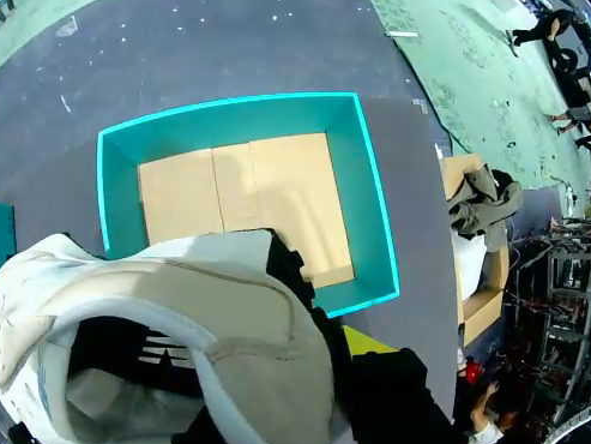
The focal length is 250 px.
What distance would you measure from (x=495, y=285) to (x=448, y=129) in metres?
1.137

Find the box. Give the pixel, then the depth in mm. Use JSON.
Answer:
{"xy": [365, 201], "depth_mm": 368}

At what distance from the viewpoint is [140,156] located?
0.360m

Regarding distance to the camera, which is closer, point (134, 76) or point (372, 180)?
point (372, 180)

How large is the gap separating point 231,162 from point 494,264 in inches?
55.47

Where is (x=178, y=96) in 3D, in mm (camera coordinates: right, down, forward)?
(-654, -686, 1166)

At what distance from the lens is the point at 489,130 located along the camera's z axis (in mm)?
1659

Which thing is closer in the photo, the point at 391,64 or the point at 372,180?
the point at 372,180

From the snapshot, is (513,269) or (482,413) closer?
(482,413)

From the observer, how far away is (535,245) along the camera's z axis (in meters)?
1.688

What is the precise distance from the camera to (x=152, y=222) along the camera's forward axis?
38.8cm

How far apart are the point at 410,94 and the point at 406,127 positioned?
129.5cm

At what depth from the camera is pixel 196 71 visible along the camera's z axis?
1188mm

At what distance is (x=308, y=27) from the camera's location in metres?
1.359

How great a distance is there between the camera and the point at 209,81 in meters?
1.204

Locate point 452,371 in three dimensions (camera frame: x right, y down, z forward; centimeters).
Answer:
(42.5, 41.0, 51.0)

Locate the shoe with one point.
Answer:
[170,357]

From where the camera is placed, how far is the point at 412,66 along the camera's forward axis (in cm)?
149.8

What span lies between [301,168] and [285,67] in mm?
1181
